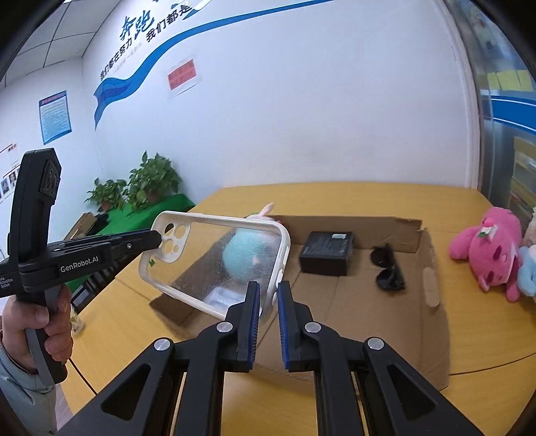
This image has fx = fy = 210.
Measure the width of the small black rectangular box from the image. (in mm)
Answer:
99 millimeters.
What's the distance to the small black rectangular box from the camera position, in mm?
Answer:
388 millimeters.
